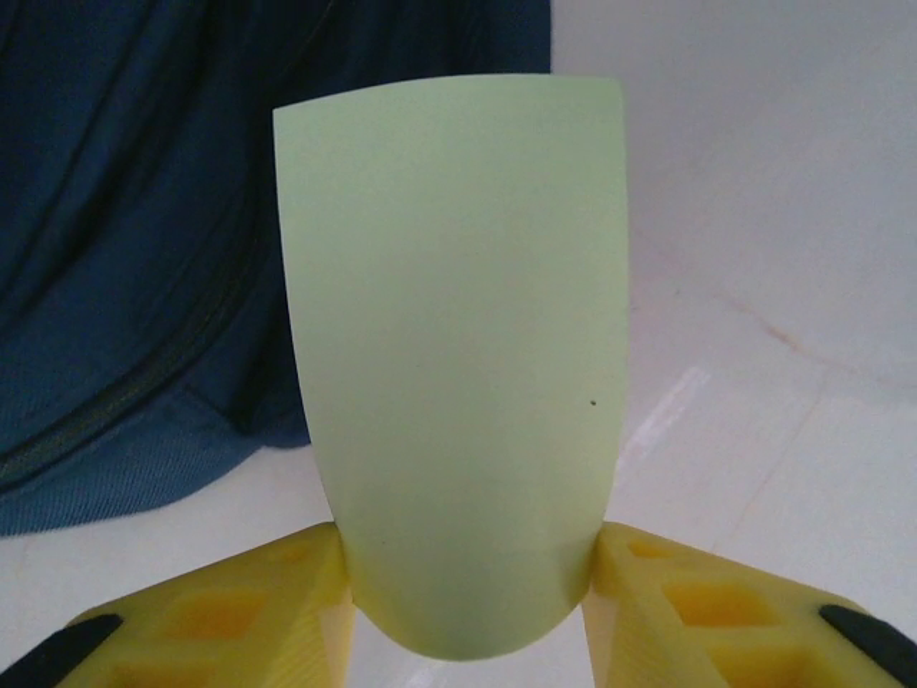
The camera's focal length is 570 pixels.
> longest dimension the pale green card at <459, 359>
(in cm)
Roughly 8.3 centimetres
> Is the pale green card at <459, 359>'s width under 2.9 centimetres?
No
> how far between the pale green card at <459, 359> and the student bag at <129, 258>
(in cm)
Roughly 6.7 centimetres
